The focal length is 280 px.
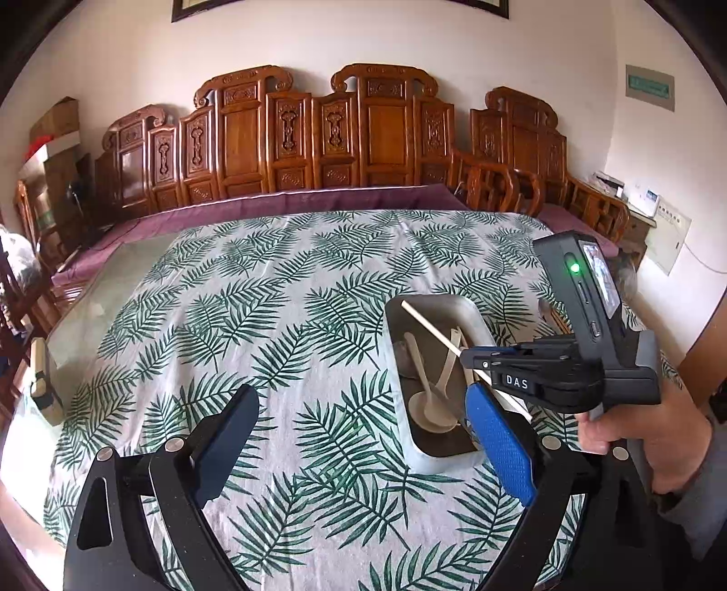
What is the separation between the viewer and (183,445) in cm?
7.0

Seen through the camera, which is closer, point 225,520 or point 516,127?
point 225,520

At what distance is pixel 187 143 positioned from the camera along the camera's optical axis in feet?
3.38

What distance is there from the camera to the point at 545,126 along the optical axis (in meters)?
1.11

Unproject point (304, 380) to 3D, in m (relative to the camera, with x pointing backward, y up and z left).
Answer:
(-0.317, -0.083, 0.069)

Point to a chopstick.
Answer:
(432, 329)

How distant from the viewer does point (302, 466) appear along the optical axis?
0.24 m

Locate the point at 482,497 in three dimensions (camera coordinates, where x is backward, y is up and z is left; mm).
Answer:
(-208, -182, -116)

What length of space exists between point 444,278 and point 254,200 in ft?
3.24

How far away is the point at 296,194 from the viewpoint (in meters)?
1.14

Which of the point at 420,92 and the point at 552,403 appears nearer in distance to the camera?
the point at 552,403

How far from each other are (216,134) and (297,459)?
4.709ft

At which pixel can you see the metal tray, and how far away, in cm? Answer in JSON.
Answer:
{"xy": [449, 459], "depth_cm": 20.1}

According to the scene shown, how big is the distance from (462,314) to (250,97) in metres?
1.36

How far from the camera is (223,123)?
101.4 centimetres

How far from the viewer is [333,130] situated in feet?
3.66

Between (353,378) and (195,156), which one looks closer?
(353,378)

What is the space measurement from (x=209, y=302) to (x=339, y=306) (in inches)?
8.77

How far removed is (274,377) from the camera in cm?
31.7
